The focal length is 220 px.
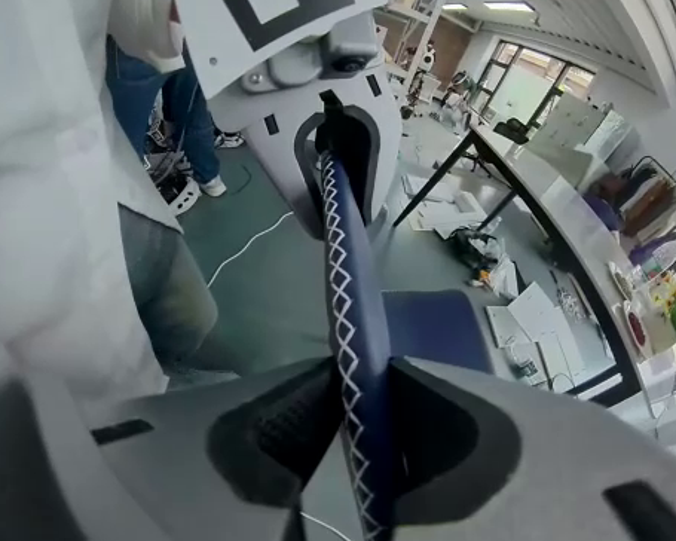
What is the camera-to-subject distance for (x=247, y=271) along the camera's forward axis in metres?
1.021

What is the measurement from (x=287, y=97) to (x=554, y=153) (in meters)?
4.088

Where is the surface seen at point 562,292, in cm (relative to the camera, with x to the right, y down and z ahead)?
(191.7, 24.0, 140.7)

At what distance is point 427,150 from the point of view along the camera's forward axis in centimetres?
275.7

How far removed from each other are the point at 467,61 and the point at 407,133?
3.943 metres

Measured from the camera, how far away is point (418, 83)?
8.399ft

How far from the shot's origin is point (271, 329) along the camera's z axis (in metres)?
0.921

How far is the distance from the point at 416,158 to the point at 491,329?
7.526 feet

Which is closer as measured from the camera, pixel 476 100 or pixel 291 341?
pixel 291 341

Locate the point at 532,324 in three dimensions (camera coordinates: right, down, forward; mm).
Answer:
(1166, 362, 1073)

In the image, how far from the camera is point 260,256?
1.075 metres

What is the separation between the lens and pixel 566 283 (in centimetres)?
149.7

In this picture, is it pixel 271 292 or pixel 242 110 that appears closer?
pixel 242 110

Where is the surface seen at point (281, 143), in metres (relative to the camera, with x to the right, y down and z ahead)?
(-0.034, -0.073, 0.119)

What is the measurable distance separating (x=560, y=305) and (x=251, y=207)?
7.770 feet

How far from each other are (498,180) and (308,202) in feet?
12.261

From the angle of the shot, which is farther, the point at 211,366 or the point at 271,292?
the point at 271,292

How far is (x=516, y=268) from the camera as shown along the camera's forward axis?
142.2 cm

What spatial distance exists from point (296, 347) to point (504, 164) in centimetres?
102.2

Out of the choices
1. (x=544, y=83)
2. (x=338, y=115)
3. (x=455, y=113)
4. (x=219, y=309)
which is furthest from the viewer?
(x=455, y=113)

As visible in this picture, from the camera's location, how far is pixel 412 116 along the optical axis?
11.745 feet

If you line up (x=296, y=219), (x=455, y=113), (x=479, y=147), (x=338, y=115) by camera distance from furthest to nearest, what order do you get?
(x=455, y=113) > (x=296, y=219) > (x=479, y=147) > (x=338, y=115)

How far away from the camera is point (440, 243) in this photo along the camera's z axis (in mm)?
1361
